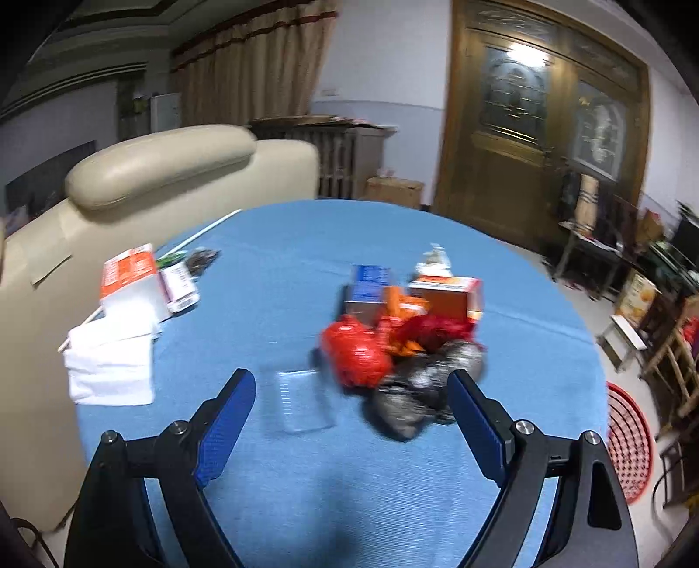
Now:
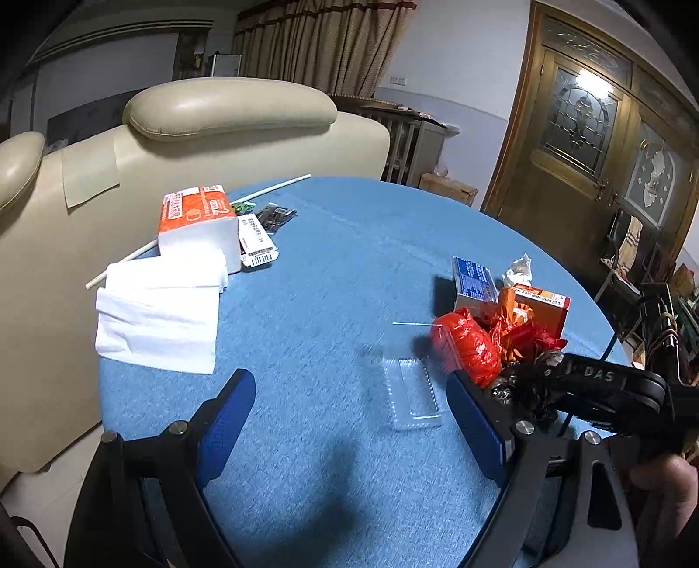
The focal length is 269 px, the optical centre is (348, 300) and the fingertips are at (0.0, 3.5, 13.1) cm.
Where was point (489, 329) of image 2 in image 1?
[375, 329]
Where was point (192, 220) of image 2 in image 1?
[123, 283]
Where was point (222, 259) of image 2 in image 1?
[151, 311]
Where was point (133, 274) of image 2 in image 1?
[88, 334]
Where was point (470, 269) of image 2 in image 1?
[368, 274]
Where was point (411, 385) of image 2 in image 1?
[306, 393]
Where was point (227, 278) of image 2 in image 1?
[159, 325]
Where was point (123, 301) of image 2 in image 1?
[84, 357]
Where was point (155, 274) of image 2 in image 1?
[103, 332]
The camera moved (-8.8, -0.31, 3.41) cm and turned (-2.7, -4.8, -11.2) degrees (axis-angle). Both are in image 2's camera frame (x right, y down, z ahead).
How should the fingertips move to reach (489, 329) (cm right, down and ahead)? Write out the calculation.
Same point in image 1: (375, 329)
Lens distortion: too large to triangulate
Estimated depth ≈ 22.4 cm
Right of the camera ≈ 13.1 cm
Down from the camera ≈ 2.7 cm
From the fingertips = (right, down, depth) − fingertips = (13.1, 2.7, 22.4) − (0.0, 3.5, 13.1) = (13.1, -0.8, 9.3) cm
Would closing now pinch that exact spot? no
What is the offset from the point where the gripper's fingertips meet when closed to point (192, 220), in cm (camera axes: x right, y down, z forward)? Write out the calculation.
Same point in image 1: (123, 283)
Lens distortion: too large to triangulate
Estimated depth ≈ 22.8 cm
Right of the camera ≈ -15.7 cm
Down from the camera ≈ -8.0 cm
From the fingertips = (right, down, depth) − fingertips = (-15.7, -8.0, 22.8) − (0.0, 3.5, 13.1) = (-15.7, -11.5, 9.7) cm
Would closing now pinch that exact spot? no
